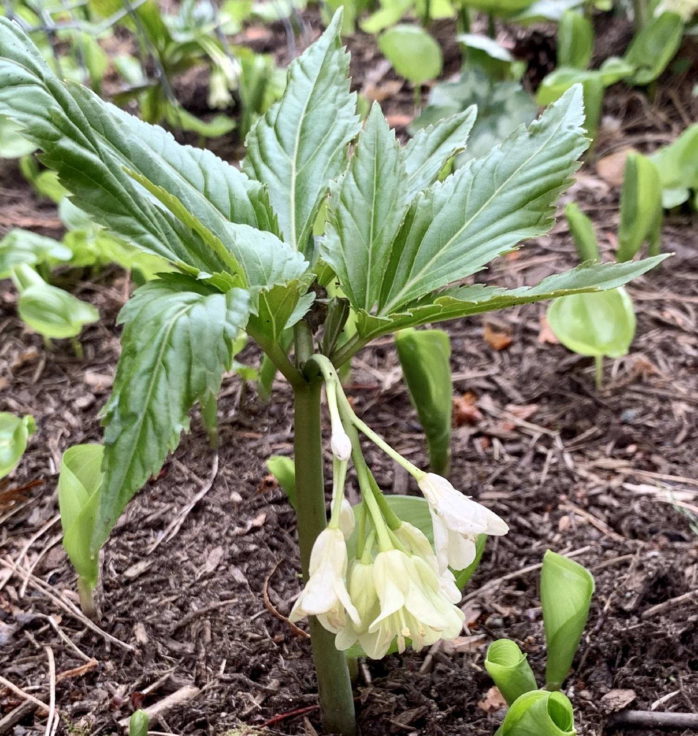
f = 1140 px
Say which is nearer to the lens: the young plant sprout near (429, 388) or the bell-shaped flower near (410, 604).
bell-shaped flower
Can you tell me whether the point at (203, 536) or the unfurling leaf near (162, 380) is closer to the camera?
unfurling leaf near (162, 380)
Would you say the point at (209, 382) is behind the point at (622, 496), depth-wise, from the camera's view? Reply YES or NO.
NO
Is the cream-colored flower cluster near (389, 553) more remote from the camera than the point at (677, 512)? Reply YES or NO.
NO
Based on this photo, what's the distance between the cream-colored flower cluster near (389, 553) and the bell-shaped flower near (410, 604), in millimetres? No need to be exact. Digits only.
9
